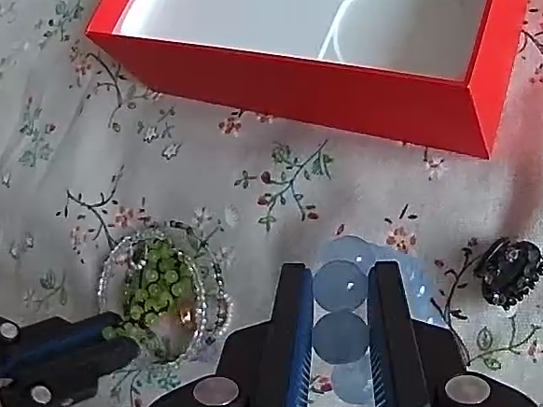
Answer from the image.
Based on the image, is the small black ornament more than 0.01m across? (yes/no) -> Yes
Given that the small black ornament won't move, must the open red box located at (313,0) go left or right to reach it? -> Right
Toward the small black ornament in the image: is the open red box located at (313,0) moved up or down? -> Down
